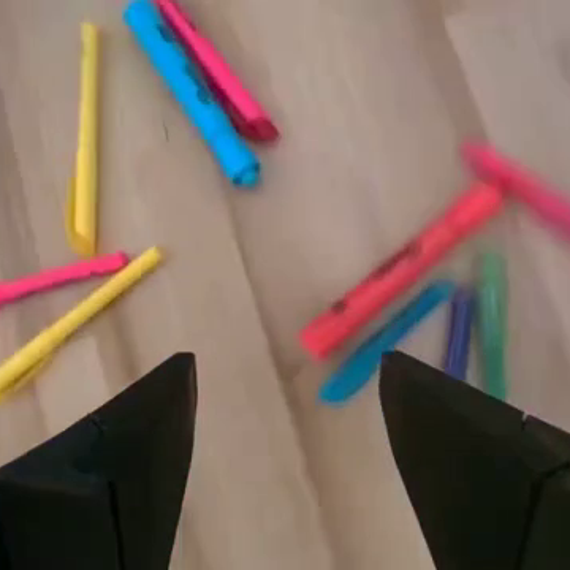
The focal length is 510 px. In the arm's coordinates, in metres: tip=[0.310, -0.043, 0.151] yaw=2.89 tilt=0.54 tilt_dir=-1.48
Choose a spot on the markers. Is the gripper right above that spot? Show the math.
Markers: at (192, 75)
Where the gripper would land: (328, 373)
Error right in the image ~ -0.065 m
Error up in the image ~ 0.157 m
Image right, in the arm's axes = (cos(yaw), sin(yaw)) = (cos(2.89), sin(2.89)) = (-0.969, 0.249)
Image up, in the arm's axes = (-sin(yaw), cos(yaw)) = (-0.249, -0.969)
Move = error right * image right + error up * image up = -0.065 * (-0.969, 0.249) + 0.157 * (-0.249, -0.969) = (0.024, -0.168) m
Goal = tip + move = (0.310, -0.043) + (0.024, -0.168) = (0.334, -0.211) m
Distance to move = sqrt(0.024**2 + (-0.168)**2) = 0.170 m
Lined up (within 0.02 m)? 0.170 >= 0.02, so no
